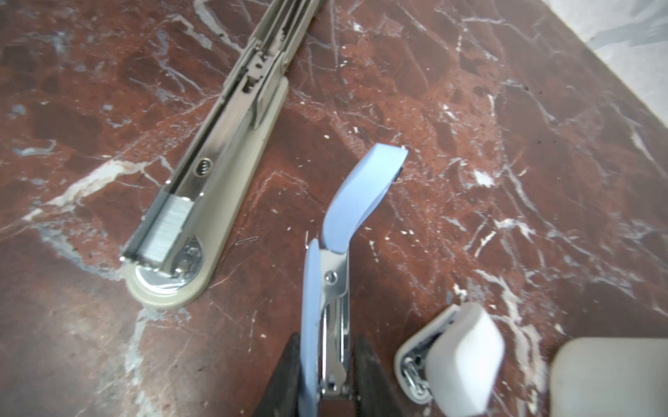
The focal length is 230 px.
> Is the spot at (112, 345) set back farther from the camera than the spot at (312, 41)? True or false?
false
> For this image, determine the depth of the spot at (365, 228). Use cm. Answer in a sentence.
Looking through the camera, the spot at (365, 228) is about 15.7 cm away.
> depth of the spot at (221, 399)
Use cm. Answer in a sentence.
From where the picture was taken, the spot at (221, 399) is about 10.8 cm away.
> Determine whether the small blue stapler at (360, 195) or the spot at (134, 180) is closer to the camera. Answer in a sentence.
In this photo, of the small blue stapler at (360, 195) and the spot at (134, 180), the one closer to the camera is the small blue stapler at (360, 195).
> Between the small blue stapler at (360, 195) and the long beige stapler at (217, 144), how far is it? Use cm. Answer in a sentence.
The distance from the long beige stapler at (217, 144) to the small blue stapler at (360, 195) is 7.7 cm.
